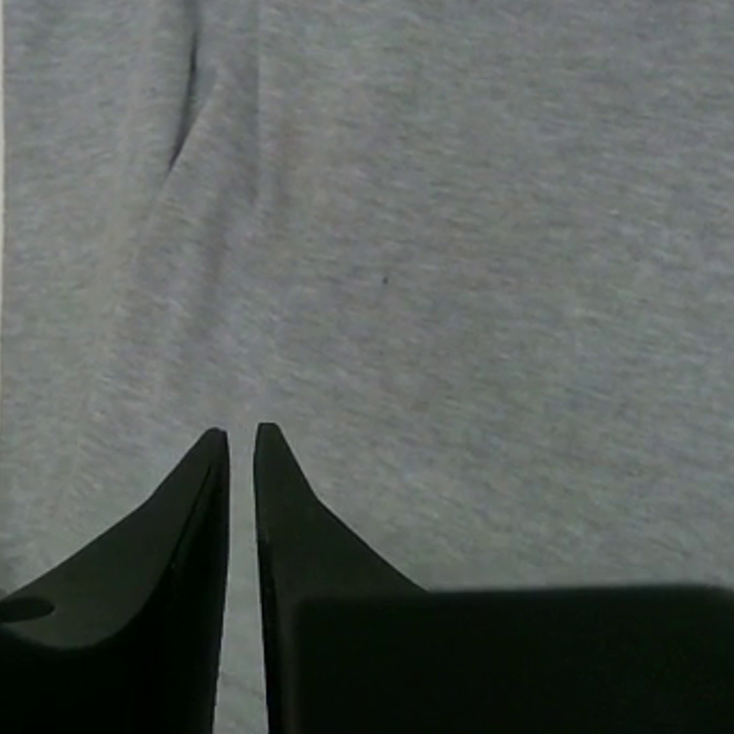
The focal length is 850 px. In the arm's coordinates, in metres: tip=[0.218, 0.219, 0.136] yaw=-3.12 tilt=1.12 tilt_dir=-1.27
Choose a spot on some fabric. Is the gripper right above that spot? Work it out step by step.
Fabric: pixel (488, 155)
Going straight down, the gripper lands at: (458, 457)
Error right in the image: about 0.015 m
Error up in the image: about 0.090 m
Image right, in the arm's axes = (cos(yaw), sin(yaw)) = (cos(-3.12), sin(-3.12)) = (-1.000, -0.022)
Image up, in the arm's axes = (-sin(yaw), cos(yaw)) = (0.022, -1.000)
Move = error right * image right + error up * image up = 0.015 * (-1.000, -0.022) + 0.090 * (0.022, -1.000) = (-0.013, -0.090) m
Goal = tip + move = (0.218, 0.219) + (-0.013, -0.090) = (0.205, 0.129) m
Length of the move = sqrt((-0.013)^2 + (-0.090)^2) = 0.091 m
Lined up (within 0.02 m)? 0.091 >= 0.02, so no
